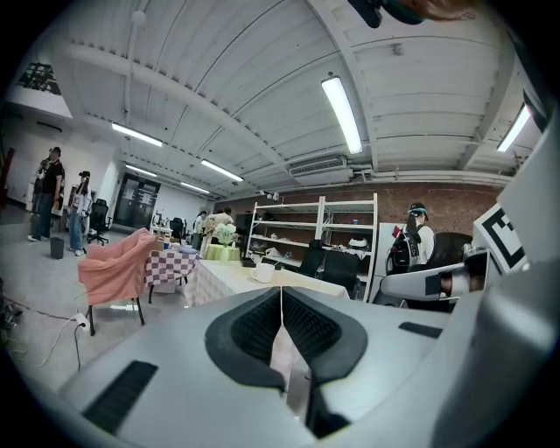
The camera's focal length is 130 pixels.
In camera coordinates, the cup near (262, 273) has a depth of 63.9 centimeters.
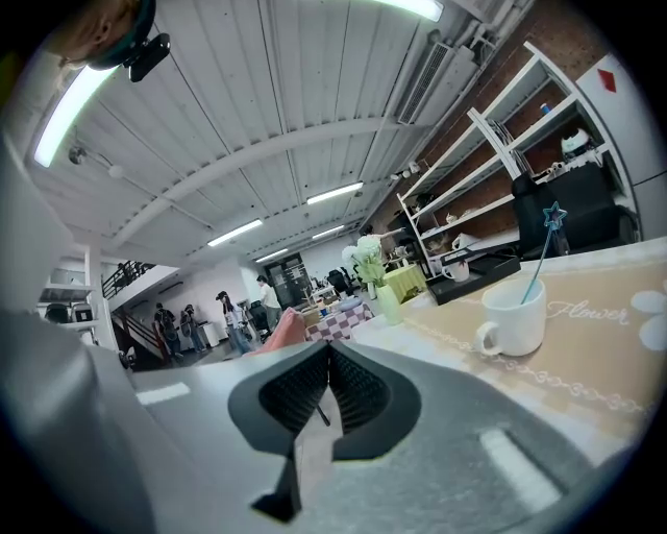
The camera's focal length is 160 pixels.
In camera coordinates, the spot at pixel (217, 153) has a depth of 147.4 centimeters.
